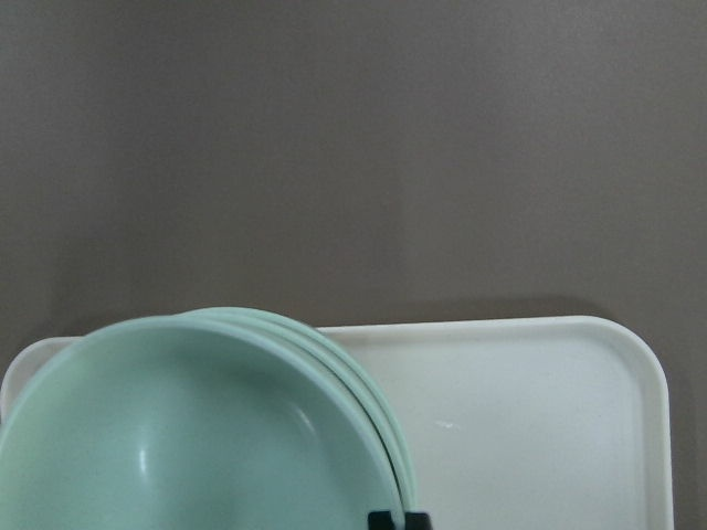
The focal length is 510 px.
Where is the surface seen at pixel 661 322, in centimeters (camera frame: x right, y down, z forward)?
(13.3, 2.6, 22.1)

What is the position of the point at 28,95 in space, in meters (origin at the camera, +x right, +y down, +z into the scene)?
(-0.165, -0.085, 0.258)

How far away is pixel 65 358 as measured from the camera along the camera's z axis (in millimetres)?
188

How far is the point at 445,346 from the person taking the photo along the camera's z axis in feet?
0.756

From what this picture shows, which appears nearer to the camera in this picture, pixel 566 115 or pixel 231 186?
pixel 566 115

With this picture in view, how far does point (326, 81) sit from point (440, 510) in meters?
0.204

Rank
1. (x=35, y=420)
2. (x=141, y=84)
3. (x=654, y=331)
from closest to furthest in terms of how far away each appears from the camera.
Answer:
1. (x=35, y=420)
2. (x=654, y=331)
3. (x=141, y=84)

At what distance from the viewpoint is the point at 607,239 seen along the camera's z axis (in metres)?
0.223

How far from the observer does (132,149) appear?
25.1cm

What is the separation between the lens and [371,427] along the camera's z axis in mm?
214

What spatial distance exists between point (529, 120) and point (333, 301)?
0.120 meters

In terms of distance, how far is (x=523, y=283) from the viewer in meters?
0.228

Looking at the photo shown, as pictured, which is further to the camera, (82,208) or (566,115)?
(82,208)

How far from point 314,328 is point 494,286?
0.276ft

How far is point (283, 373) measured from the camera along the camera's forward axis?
20.5 cm

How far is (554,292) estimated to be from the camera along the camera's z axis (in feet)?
0.743

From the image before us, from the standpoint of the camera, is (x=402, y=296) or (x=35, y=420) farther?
(x=402, y=296)

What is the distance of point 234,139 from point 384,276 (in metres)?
0.097

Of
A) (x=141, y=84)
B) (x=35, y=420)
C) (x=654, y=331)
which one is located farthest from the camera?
(x=141, y=84)

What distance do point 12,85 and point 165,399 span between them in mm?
183

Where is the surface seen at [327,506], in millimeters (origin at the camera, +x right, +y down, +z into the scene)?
(-11, 96, 201)

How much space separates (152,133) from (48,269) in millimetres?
88

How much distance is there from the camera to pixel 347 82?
0.236 m
